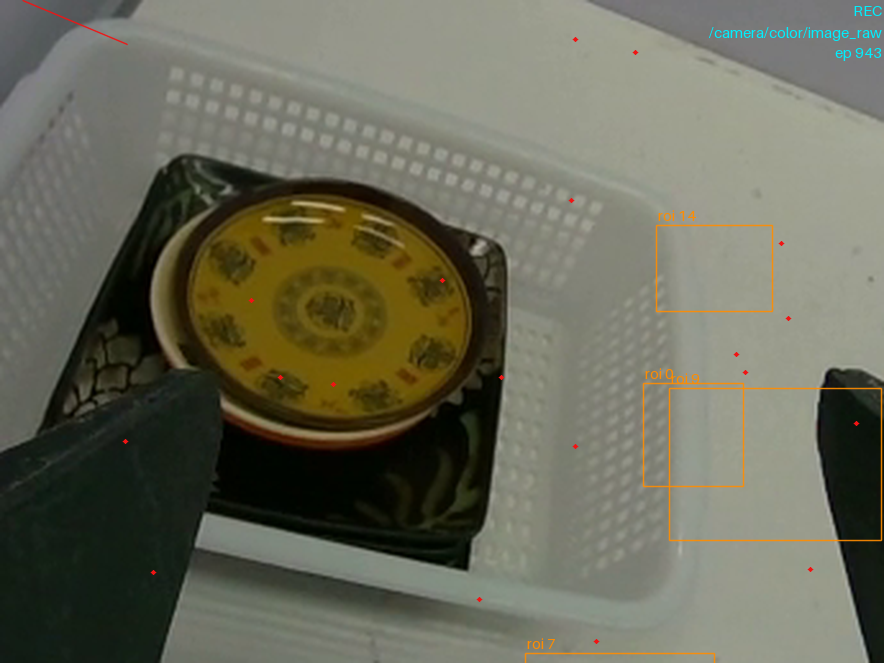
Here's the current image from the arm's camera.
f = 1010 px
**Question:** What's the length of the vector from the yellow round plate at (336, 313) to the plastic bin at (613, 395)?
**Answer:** Somewhere around 0.156 metres.

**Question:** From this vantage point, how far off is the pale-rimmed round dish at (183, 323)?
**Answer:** Estimated at 0.435 metres.

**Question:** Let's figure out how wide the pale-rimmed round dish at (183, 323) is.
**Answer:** Best guess: 0.153 metres.

